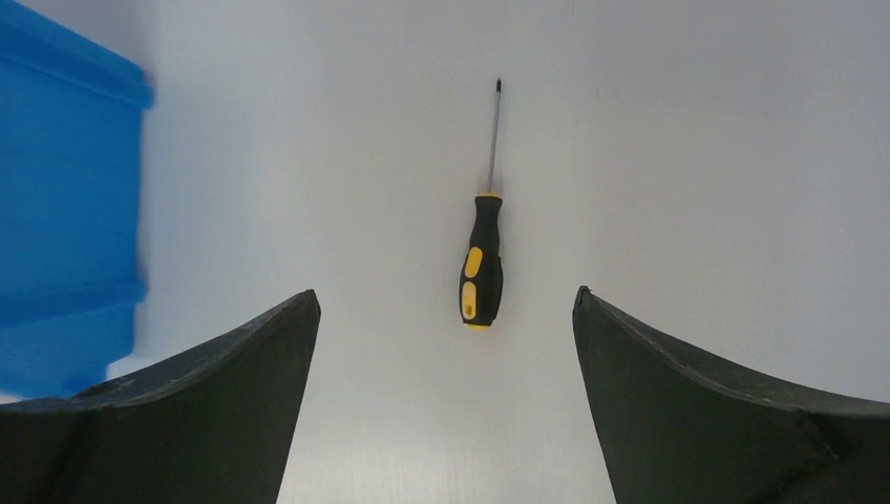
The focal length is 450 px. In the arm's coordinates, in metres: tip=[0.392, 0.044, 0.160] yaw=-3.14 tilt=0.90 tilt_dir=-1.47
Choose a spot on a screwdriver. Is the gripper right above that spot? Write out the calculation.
Screwdriver: pixel (480, 273)
Spot straight below the gripper: (471, 280)
Gap right in the image ≈ 0.005 m
Gap up in the image ≈ 0.004 m
Image right, in the arm's axes = (cos(yaw), sin(yaw)) = (cos(-3.14), sin(-3.14)) = (-1.000, -0.002)
Image up, in the arm's axes = (-sin(yaw), cos(yaw)) = (0.002, -1.000)
Move = gap right * image right + gap up * image up = 0.005 * (-1.000, -0.002) + 0.004 * (0.002, -1.000) = (-0.005, -0.004) m
New position = tip + move = (0.392, 0.044) + (-0.005, -0.004) = (0.387, 0.040) m
Distance to move = sqrt((-0.005)^2 + (-0.004)^2) = 0.006 m
Lined up (within 0.02 m)? 0.006 < 0.02, so yes
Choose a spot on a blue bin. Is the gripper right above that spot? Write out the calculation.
Blue bin: pixel (76, 93)
Spot straight below the gripper: (471, 280)
Gap right in the image ≈ -0.232 m
Gap up in the image ≈ 0.110 m
Image right, in the arm's axes = (cos(yaw), sin(yaw)) = (cos(-3.14), sin(-3.14)) = (-1.000, -0.002)
Image up, in the arm's axes = (-sin(yaw), cos(yaw)) = (0.002, -1.000)
Move = gap right * image right + gap up * image up = -0.232 * (-1.000, -0.002) + 0.110 * (0.002, -1.000) = (0.232, -0.110) m
New position = tip + move = (0.392, 0.044) + (0.232, -0.110) = (0.624, -0.066) m
Distance to move = sqrt(0.232^2 + (-0.110)^2) = 0.257 m
Lined up (within 0.02 m)? 0.257 >= 0.02, so no
